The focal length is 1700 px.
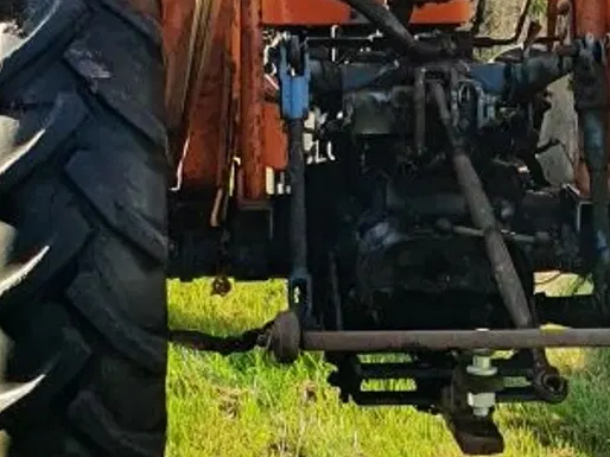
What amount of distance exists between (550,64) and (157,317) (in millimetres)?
1066

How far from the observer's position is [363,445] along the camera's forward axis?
4415 millimetres

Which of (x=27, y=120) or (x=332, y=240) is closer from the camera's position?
(x=27, y=120)

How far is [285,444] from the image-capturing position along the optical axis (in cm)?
445

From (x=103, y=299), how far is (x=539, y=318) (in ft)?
3.84

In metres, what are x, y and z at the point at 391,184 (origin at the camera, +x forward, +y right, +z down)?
(3.84, 0.19, -0.10)

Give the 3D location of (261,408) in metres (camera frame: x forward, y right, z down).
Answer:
(4.75, -0.12, 0.50)

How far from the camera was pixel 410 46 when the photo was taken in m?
3.81

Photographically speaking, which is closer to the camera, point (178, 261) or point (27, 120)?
point (27, 120)

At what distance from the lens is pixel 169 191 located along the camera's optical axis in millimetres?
3820

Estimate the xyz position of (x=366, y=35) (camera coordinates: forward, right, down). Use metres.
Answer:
(4.43, 0.16, -0.50)

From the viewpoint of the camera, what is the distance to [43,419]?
3.26 m

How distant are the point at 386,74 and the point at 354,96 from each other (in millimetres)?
108

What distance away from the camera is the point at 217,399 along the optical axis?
4849 millimetres

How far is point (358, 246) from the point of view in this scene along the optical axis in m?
3.76

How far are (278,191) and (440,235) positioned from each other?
457 mm

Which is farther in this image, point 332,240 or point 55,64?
point 332,240

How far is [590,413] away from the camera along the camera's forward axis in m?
4.79

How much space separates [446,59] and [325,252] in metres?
0.52

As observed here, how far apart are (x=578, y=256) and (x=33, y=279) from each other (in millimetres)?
1311

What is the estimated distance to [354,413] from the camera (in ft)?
15.3
